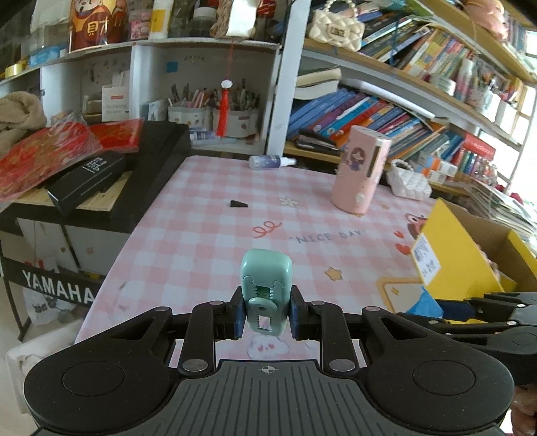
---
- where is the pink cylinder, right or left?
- Right.
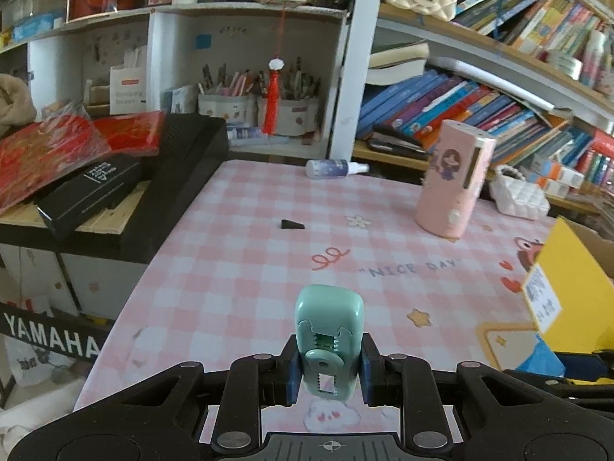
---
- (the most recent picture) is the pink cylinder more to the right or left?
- Right.
